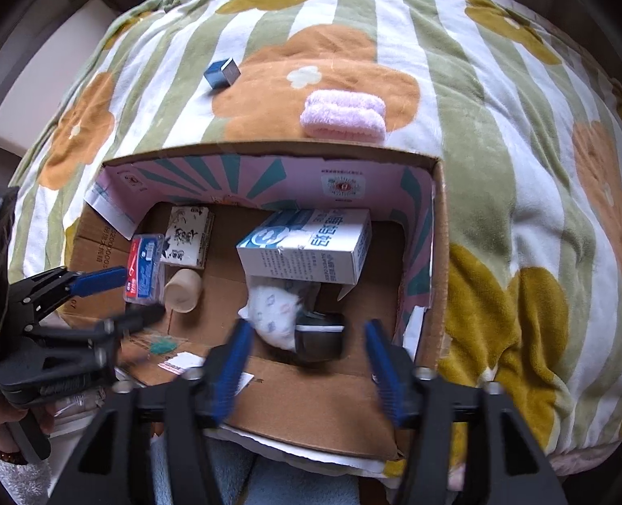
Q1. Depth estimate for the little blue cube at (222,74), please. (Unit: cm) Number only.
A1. 25

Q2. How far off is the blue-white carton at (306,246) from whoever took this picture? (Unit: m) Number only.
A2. 0.15

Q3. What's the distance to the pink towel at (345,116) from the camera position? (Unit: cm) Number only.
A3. 20

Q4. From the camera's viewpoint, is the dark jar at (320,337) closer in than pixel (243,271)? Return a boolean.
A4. true

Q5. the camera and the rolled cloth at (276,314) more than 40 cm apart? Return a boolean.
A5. false

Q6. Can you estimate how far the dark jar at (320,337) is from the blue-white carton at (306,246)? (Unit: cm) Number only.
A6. 6

